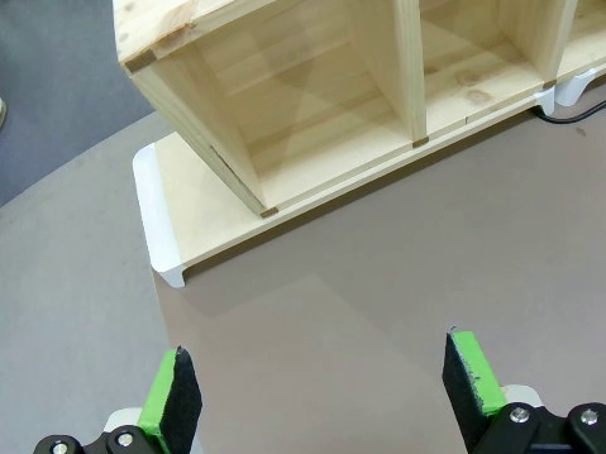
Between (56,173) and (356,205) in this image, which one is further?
(56,173)

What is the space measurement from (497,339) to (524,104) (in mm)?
282

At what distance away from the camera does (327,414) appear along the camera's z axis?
0.491 metres

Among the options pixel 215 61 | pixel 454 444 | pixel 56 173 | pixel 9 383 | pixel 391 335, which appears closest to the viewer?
pixel 454 444

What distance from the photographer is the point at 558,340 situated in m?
0.446

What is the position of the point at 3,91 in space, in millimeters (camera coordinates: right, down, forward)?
(-1529, -663, 1903)

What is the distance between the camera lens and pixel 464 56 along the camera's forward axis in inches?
20.63

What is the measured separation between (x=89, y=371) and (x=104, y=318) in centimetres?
17.0

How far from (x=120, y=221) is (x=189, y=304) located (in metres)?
0.922

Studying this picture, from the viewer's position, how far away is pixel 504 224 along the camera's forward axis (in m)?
0.509

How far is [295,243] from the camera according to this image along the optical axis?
22.62 inches

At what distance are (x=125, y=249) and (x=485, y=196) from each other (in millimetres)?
1130

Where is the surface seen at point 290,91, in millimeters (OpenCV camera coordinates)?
(-18, -173, 572)

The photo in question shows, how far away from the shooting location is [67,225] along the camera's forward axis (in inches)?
56.95

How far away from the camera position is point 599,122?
51.6 centimetres

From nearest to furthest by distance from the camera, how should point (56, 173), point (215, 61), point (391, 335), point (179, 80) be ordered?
point (179, 80)
point (391, 335)
point (215, 61)
point (56, 173)

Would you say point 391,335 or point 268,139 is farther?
point 268,139

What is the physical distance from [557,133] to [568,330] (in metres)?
0.257

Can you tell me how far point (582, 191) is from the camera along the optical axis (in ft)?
1.621

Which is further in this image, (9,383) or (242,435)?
(9,383)

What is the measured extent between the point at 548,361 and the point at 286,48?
1.608ft

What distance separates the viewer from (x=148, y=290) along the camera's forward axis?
1.280 meters

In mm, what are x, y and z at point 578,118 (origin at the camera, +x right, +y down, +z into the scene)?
(367, -146, 525)
